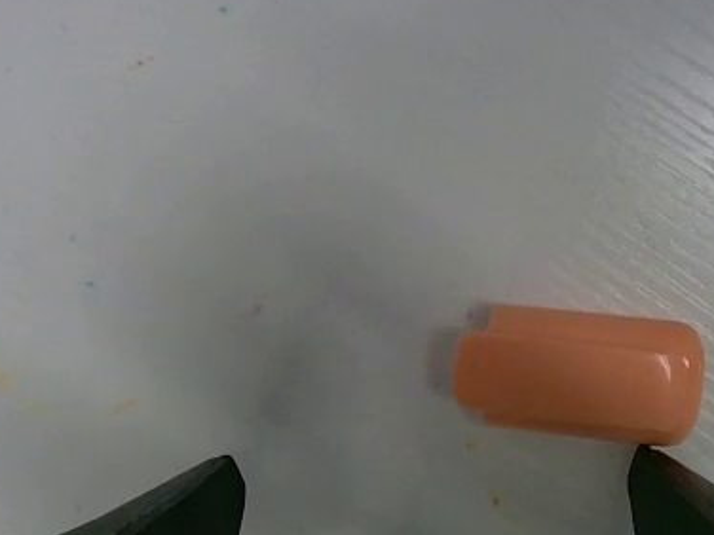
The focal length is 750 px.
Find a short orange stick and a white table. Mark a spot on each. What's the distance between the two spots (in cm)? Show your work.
Short orange stick: at (582, 374), depth ≈ 13.1 cm
White table: at (137, 141), depth ≈ 15.0 cm
Gap in the image plane ≈ 9.8 cm
Depth gap = 15.0 − 13.1 = 1.9 cm
Distance = √(gap in the image plane² + depth gap²) = √(9.8² + 1.9²) = 10.0 cm
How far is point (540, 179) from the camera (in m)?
0.141
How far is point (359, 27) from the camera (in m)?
0.141
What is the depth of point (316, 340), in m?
0.152
